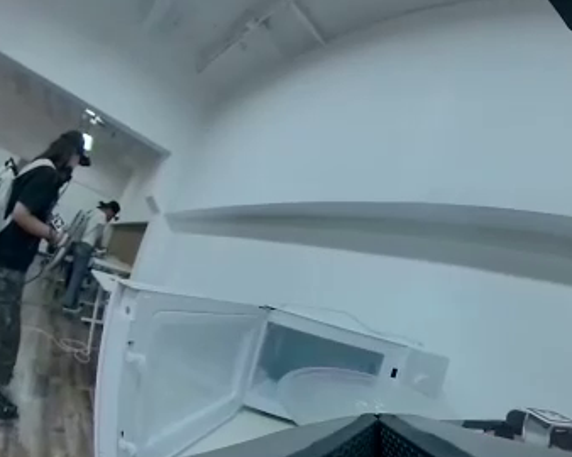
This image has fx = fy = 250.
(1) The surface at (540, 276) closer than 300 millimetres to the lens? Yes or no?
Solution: No.
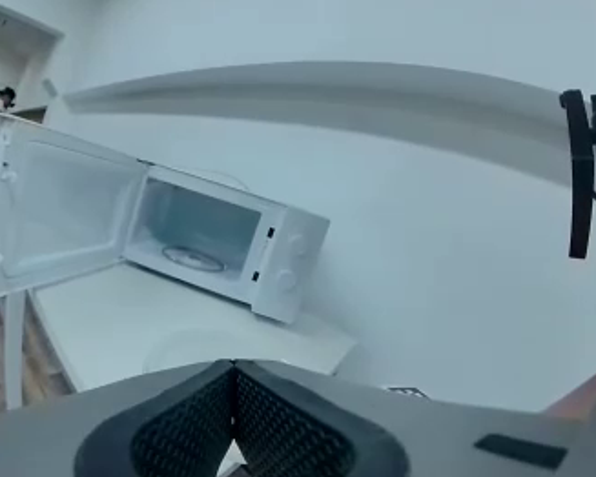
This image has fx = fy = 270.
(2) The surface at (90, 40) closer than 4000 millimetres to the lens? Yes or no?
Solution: Yes.
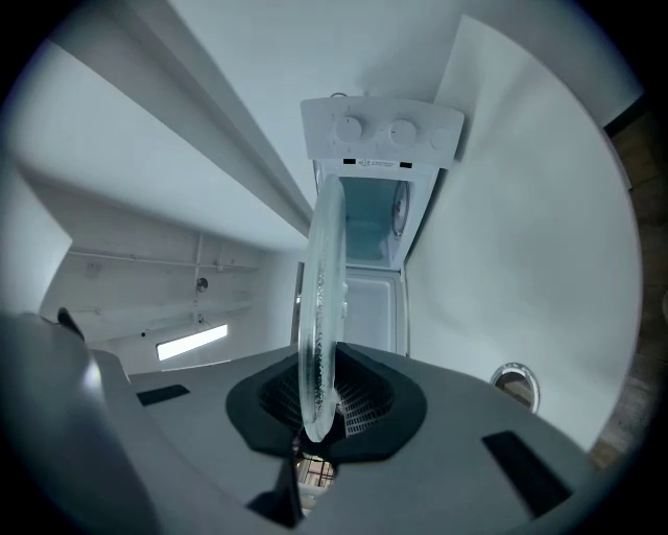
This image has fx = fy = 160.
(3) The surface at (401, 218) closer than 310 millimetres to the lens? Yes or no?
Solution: No.
